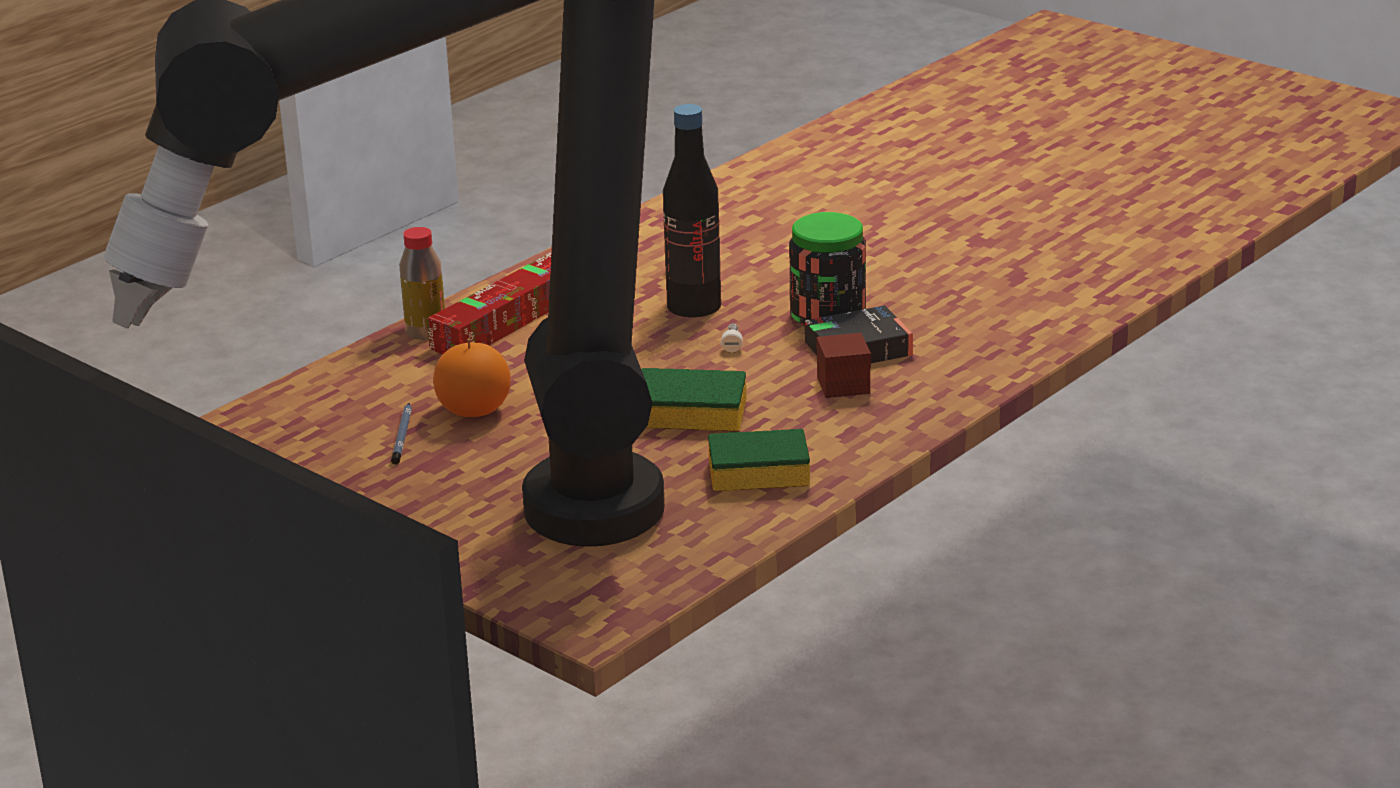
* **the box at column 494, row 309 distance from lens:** 269 centimeters
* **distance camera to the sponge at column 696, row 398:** 252 centimeters
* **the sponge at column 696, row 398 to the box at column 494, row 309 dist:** 29 centimeters
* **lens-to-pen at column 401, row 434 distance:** 252 centimeters
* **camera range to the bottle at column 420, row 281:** 269 centimeters
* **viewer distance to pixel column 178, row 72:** 211 centimeters
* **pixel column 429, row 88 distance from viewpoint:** 499 centimeters
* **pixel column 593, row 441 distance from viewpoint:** 230 centimeters
